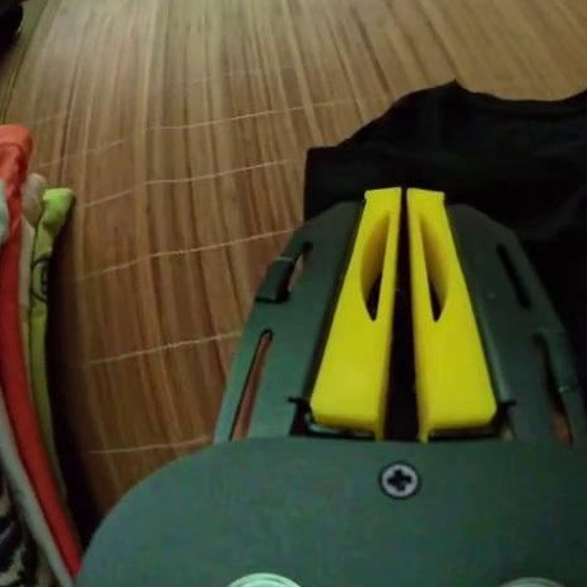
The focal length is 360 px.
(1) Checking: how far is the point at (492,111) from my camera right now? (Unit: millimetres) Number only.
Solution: 288
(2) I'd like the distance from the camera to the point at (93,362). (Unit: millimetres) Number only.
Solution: 271
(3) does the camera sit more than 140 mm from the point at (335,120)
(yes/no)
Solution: Yes.
